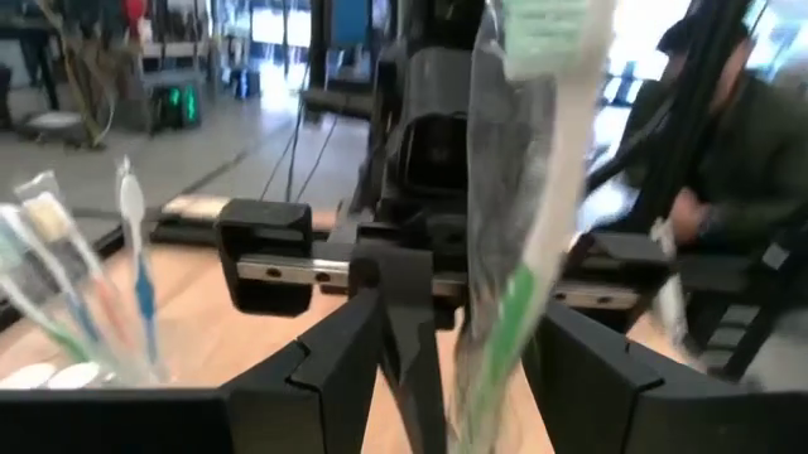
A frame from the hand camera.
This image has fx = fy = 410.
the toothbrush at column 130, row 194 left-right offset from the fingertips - 214 millimeters to the left
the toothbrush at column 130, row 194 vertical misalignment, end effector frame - 21 millimeters down
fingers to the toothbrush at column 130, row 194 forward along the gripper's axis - 192 millimeters
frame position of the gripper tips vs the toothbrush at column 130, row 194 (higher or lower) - lower
